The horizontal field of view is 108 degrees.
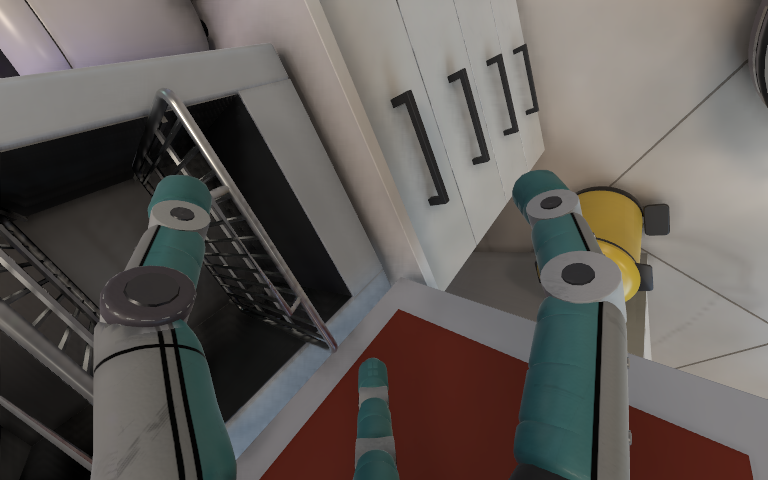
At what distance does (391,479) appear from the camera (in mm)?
91

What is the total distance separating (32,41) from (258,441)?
14.97 inches

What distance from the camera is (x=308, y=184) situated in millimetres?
301

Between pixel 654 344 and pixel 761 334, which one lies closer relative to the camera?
pixel 761 334

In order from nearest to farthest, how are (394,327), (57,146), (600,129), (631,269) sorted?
(57,146)
(394,327)
(631,269)
(600,129)

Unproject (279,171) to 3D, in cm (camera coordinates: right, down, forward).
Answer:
(-10.6, -7.0, 28.6)

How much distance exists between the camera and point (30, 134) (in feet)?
0.555

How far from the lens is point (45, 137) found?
17.4 cm

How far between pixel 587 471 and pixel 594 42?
3.097 ft

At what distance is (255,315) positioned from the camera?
393 millimetres

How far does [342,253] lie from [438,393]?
0.176 meters

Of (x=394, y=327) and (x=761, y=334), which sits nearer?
(x=394, y=327)

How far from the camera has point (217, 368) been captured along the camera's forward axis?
1.062 feet

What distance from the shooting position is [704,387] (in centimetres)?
19.7

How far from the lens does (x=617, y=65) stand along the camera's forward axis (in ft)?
2.211

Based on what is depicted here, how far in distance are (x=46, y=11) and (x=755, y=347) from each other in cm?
156.6

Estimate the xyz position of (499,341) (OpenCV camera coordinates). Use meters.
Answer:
(0.106, 0.093, 0.258)

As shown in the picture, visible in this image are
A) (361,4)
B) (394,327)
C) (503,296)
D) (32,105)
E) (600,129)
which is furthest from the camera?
(503,296)

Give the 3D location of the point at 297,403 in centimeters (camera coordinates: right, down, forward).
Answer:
(-7.6, 14.4, 24.7)

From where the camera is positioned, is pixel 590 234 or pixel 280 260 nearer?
pixel 590 234

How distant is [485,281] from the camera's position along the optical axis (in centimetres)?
104.1

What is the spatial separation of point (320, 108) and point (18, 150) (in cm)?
22.2

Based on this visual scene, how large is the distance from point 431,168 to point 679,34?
2.285 ft
